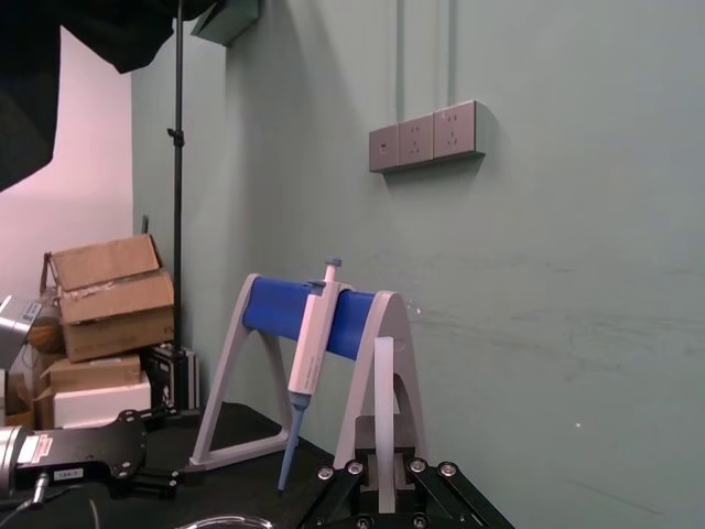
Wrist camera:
Who's closer to the camera, point x=66, y=319 or point x=280, y=358? point x=280, y=358
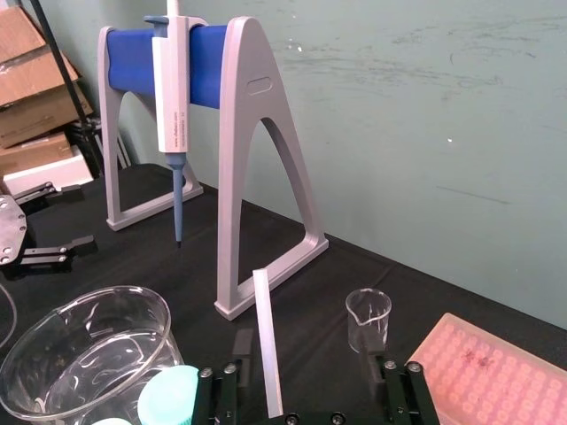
Who's closer to the camera, point x=115, y=129 or point x=96, y=183? point x=115, y=129
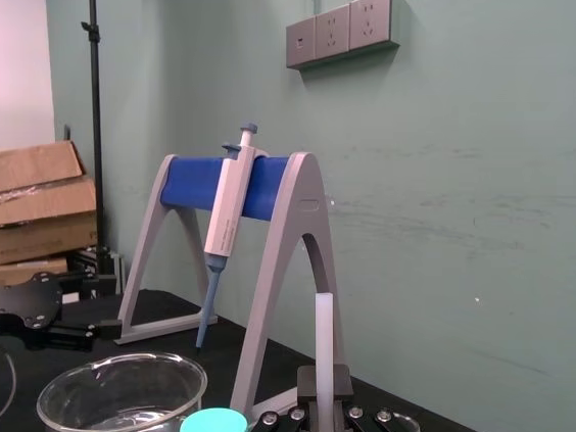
Who's closer to the camera, point x=210, y=40 or point x=68, y=312? point x=68, y=312
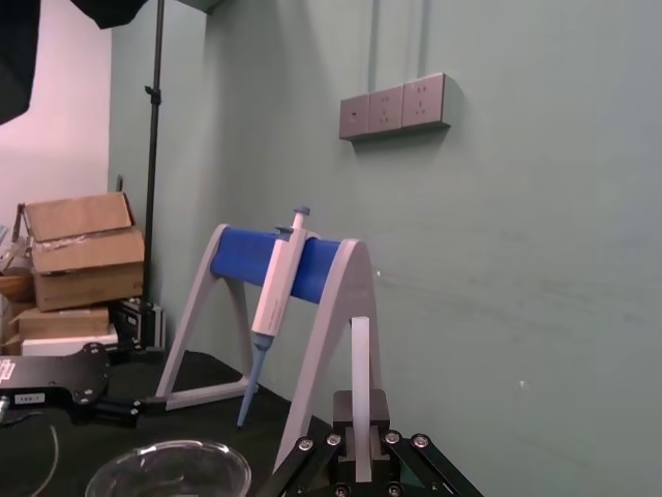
Who's closer to the camera, point x=219, y=445 or point x=494, y=256? point x=219, y=445
